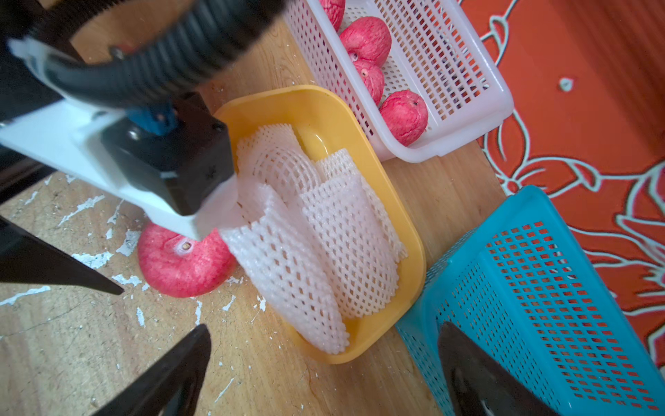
TCP to the yellow tray at (324,97) along tool axis (centimetres) = 23.0
offset from gripper axis to the yellow tray at (324,97) (centimetres; use signs: + is right and down) = -0.4, -6.9
